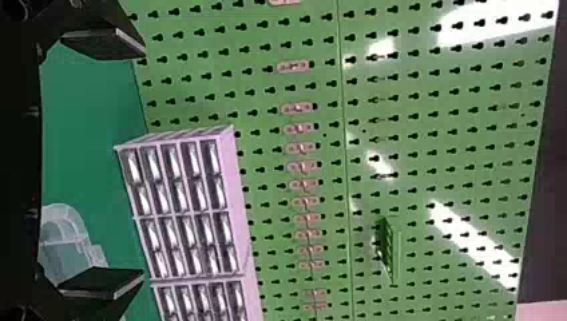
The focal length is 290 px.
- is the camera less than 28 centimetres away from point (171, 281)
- No.
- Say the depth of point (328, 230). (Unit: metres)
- Approx. 0.806 metres.
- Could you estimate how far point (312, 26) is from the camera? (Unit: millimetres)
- Approx. 664 millimetres.
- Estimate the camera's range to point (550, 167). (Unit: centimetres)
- Approx. 171.7 centimetres.
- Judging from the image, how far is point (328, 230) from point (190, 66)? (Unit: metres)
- Approx. 0.559 metres.
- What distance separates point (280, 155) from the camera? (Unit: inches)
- Approx. 29.5 inches.
